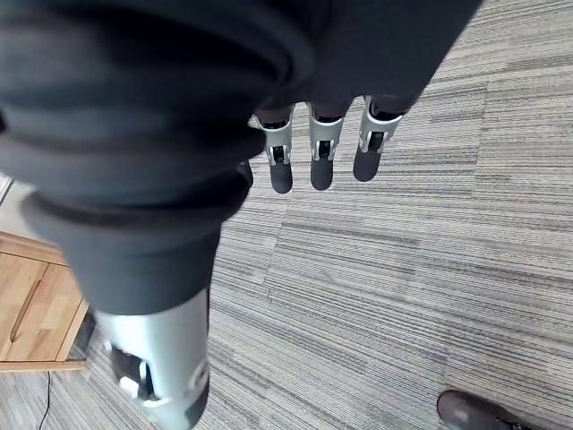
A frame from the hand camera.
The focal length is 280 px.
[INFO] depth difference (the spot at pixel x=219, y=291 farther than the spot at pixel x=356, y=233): 7.2 inches
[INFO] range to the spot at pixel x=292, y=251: 28.4 inches
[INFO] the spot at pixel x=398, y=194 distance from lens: 24.0 inches
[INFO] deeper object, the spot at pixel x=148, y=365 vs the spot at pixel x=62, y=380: the spot at pixel x=62, y=380
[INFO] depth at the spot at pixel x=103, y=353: 38.8 inches
